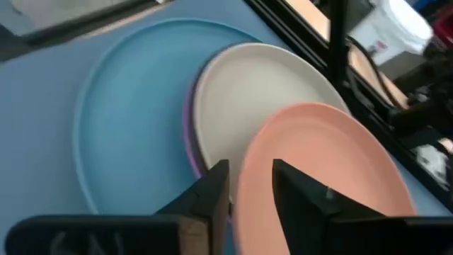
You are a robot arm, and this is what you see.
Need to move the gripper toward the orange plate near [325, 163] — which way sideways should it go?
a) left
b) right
b) right
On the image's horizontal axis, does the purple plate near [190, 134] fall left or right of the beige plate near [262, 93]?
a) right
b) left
b) left
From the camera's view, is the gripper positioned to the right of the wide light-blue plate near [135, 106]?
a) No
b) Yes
b) Yes
